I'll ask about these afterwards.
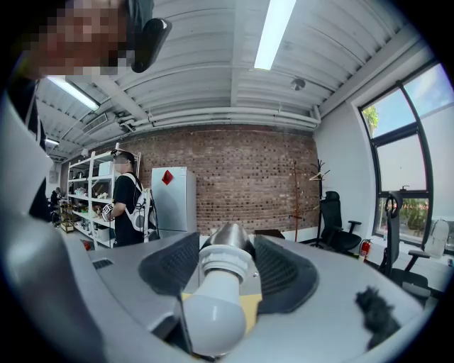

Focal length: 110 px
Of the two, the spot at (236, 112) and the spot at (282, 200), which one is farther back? spot at (282, 200)
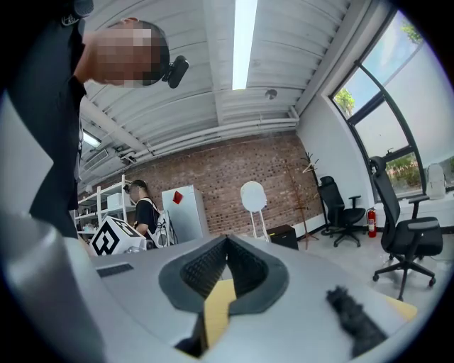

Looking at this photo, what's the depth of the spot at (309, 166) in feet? 6.3
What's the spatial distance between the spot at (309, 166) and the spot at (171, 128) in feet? 10.0
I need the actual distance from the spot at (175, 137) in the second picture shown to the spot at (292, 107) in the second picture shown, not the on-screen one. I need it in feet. 9.7
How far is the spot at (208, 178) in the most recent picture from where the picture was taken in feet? 7.1
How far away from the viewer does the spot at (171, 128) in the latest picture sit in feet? 6.6
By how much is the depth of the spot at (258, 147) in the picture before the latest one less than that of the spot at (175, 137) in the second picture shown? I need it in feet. 1.0
